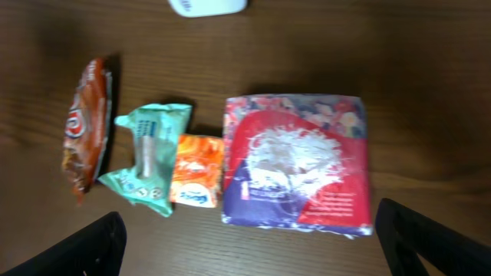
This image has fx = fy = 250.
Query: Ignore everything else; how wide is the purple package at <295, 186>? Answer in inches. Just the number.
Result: 4.8
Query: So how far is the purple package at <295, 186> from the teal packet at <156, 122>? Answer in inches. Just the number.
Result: 6.3
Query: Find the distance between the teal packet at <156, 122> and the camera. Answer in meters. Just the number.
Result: 0.266
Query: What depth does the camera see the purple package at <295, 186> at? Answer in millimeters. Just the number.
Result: 213
